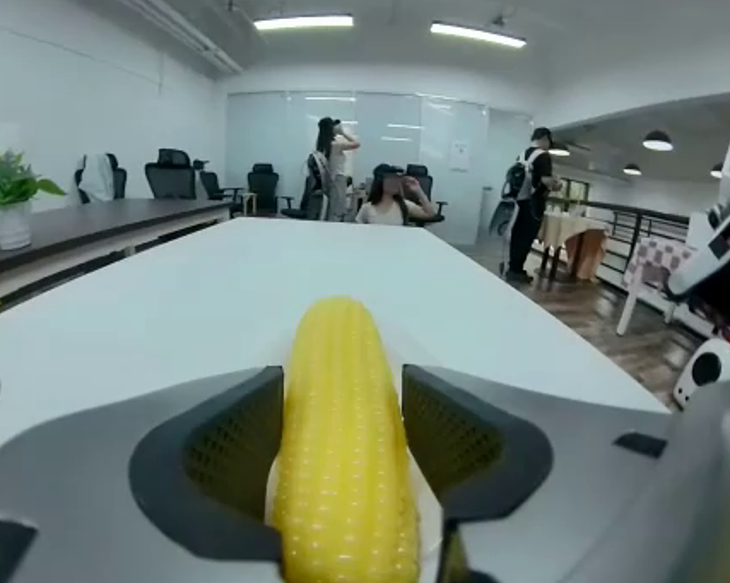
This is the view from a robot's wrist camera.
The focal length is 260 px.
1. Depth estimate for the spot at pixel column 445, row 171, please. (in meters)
3.59
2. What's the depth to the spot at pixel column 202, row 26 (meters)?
1.86
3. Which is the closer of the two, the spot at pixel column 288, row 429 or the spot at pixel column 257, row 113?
spot at pixel column 288, row 429
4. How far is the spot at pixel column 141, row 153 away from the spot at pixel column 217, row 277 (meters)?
3.27
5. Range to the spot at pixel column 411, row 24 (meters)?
2.61
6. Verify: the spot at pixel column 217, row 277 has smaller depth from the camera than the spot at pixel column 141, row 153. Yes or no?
Yes
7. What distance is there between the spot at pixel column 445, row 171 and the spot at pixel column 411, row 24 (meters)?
2.40
